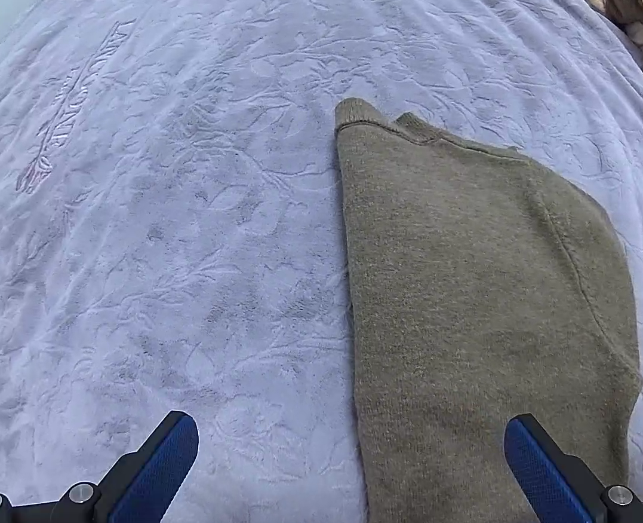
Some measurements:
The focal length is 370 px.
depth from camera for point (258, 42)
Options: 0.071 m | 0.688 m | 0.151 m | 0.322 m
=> 0.322 m
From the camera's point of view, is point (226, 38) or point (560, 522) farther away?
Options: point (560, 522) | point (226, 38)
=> point (226, 38)
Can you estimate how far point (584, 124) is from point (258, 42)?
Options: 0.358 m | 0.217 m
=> 0.358 m
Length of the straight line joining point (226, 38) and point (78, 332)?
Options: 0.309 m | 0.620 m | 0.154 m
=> 0.309 m
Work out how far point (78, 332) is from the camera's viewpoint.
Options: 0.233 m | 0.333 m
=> 0.233 m
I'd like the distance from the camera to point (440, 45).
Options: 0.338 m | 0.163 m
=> 0.338 m
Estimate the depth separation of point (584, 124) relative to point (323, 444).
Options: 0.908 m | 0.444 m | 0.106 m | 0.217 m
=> 0.106 m
